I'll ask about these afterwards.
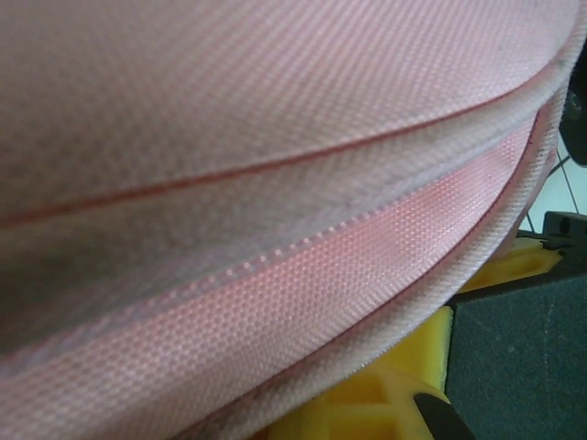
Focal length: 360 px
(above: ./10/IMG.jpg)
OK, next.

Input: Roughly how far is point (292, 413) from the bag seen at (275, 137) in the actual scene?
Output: 4.4cm.
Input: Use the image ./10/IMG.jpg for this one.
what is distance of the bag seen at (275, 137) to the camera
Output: 5.5cm.
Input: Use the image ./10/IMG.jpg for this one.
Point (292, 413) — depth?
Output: 5.8cm.
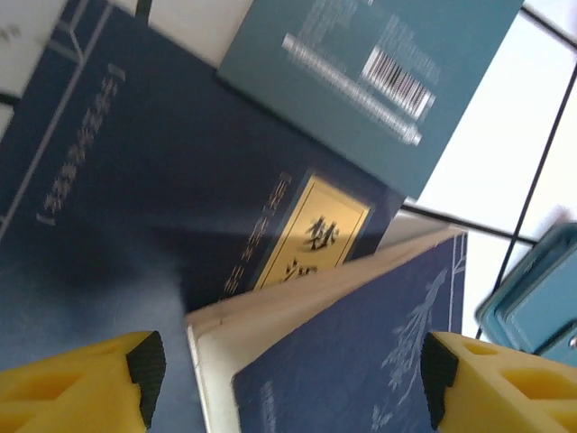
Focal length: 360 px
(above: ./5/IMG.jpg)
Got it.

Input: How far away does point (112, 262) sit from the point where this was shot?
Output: 11.3cm.
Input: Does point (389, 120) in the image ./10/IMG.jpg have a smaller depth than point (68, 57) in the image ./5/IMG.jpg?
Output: Yes.
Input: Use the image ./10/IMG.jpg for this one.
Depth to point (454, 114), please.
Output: 6.5cm.
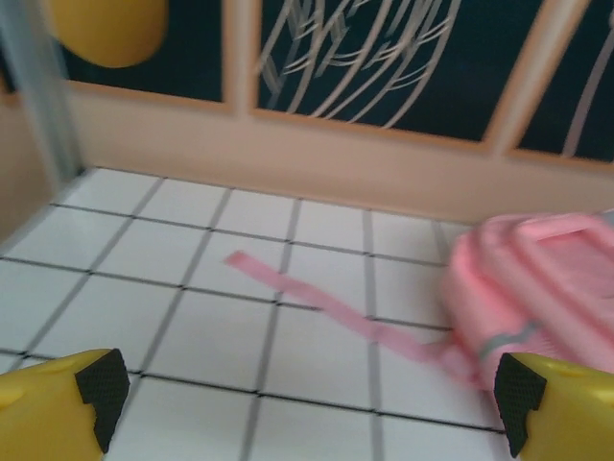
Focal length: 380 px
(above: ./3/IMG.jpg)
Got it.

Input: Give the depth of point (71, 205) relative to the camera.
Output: 47.9cm.
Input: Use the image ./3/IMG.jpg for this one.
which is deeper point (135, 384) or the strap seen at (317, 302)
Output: The strap seen at (317, 302).
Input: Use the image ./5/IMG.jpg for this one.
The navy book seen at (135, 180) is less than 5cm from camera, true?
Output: No.
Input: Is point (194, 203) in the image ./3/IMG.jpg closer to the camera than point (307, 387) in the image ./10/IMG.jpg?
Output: No.
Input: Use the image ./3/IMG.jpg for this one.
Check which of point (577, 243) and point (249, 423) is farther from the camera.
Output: Point (577, 243).
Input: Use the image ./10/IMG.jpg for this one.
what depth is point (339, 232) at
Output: 6.2cm.
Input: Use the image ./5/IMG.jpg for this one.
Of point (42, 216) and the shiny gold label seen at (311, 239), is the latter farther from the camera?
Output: Yes.
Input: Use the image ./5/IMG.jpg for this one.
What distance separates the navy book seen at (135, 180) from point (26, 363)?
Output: 6.8cm.
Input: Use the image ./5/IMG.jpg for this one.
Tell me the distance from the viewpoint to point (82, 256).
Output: 10.9cm.
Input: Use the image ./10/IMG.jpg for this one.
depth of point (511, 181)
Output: 8.1cm.
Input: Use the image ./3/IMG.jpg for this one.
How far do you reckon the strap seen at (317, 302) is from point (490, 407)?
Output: 18.3cm.
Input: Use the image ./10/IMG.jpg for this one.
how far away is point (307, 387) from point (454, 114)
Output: 5.4cm.
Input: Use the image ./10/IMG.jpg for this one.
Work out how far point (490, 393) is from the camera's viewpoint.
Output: 8.4cm.
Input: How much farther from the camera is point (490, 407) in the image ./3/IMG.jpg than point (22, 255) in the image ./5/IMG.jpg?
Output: 22.3cm.
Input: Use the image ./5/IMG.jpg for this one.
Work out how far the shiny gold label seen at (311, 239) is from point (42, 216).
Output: 8.7cm.
